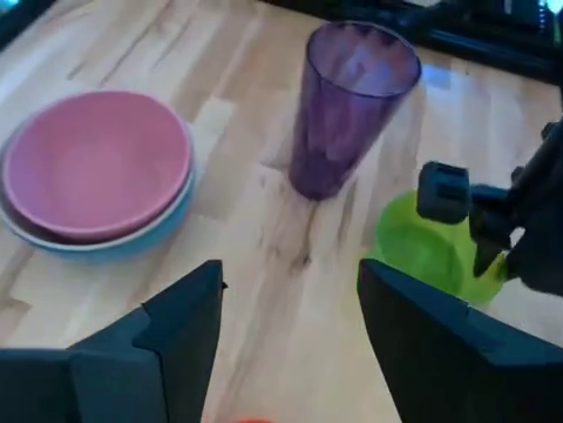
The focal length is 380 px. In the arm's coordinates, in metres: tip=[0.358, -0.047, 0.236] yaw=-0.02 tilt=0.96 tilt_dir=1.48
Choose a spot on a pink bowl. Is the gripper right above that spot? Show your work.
Pink bowl: at (99, 153)
Spot straight below the gripper: (232, 409)
Gap right in the image ≈ -0.136 m
Gap up in the image ≈ 0.211 m
Image right, in the arm's axes = (cos(yaw), sin(yaw)) = (cos(-0.02), sin(-0.02)) = (1.000, -0.020)
Image up, in the arm's axes = (-sin(yaw), cos(yaw)) = (0.020, 1.000)
Move = gap right × image right + gap up × image up = -0.136 × (1.000, -0.020) + 0.211 × (0.020, 1.000) = (-0.132, 0.214) m
Target = tip + move = (0.358, -0.047) + (-0.132, 0.214) = (0.226, 0.167) m
Length of the move = √((-0.132)² + 0.214²) = 0.251 m
Lined up (within 0.02 m)? 0.251 ≥ 0.02, so no
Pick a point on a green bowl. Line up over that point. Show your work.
Green bowl: at (427, 247)
Spot straight below the gripper: (232, 409)
Gap right in the image ≈ 0.195 m
Gap up in the image ≈ 0.149 m
Image right, in the arm's axes = (cos(yaw), sin(yaw)) = (cos(-0.02), sin(-0.02)) = (1.000, -0.020)
Image up, in the arm's axes = (-sin(yaw), cos(yaw)) = (0.020, 1.000)
Move = gap right × image right + gap up × image up = 0.195 × (1.000, -0.020) + 0.149 × (0.020, 1.000) = (0.198, 0.145) m
Target = tip + move = (0.358, -0.047) + (0.198, 0.145) = (0.556, 0.098) m
Length of the move = √(0.198² + 0.145²) = 0.245 m
Lined up to begin with (within 0.02 m)? 0.245 ≥ 0.02, so no
